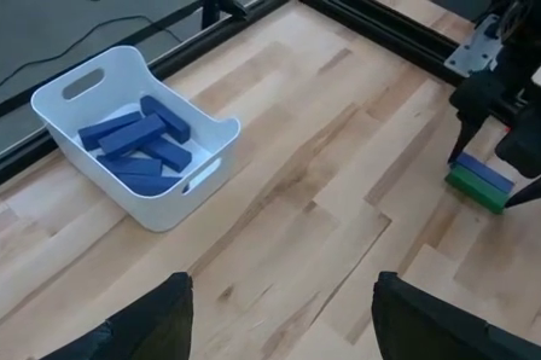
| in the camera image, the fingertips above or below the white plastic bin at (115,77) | below |
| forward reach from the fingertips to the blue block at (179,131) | 37.9 centimeters |
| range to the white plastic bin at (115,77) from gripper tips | 44.1 centimeters |
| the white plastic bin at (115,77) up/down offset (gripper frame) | 5.8 centimeters up |
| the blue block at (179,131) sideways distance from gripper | 9.4 centimeters left |
